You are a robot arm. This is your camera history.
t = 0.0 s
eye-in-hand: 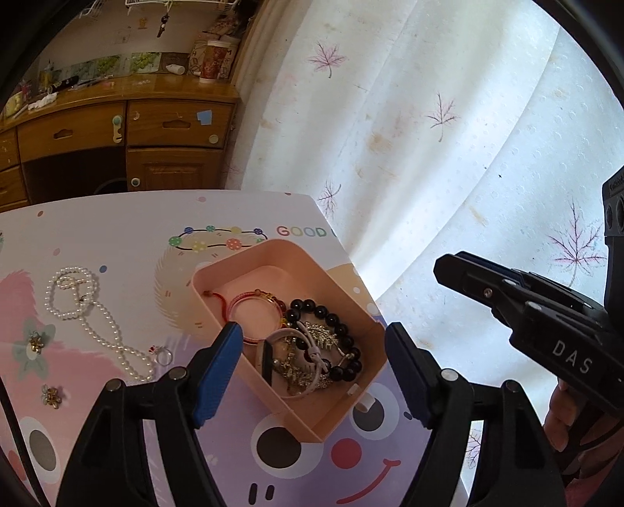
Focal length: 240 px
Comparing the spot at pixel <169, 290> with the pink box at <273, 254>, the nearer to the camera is the spot at pixel <169, 290>.
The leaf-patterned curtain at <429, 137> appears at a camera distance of 245mm.
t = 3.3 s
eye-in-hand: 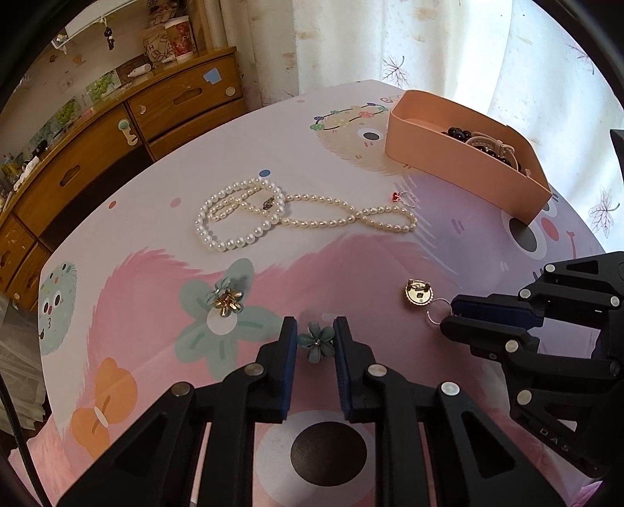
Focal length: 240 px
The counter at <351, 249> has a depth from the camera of 162mm.
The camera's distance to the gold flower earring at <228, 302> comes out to 144mm.
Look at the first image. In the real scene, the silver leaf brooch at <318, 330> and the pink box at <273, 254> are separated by 100mm, point to point.
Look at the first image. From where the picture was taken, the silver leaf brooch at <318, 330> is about 245mm away.
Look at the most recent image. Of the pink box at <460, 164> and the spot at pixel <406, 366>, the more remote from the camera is the pink box at <460, 164>.
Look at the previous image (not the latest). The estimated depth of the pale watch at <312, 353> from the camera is 191mm.
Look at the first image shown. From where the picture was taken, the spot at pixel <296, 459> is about 161mm away.
